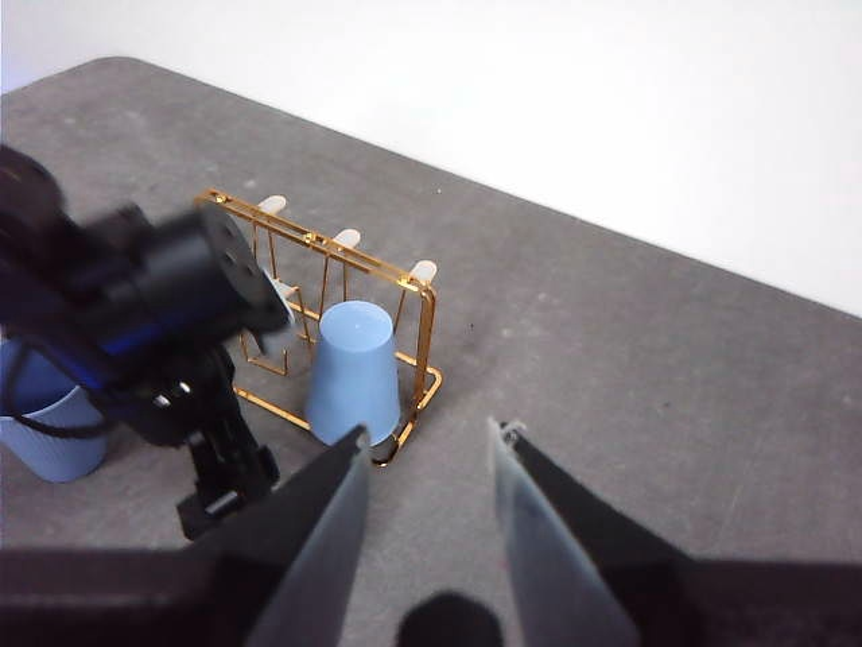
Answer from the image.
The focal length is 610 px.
sideways alignment to the blue cup at (x=354, y=371) (centimeters; use signs: + is left)	6.4
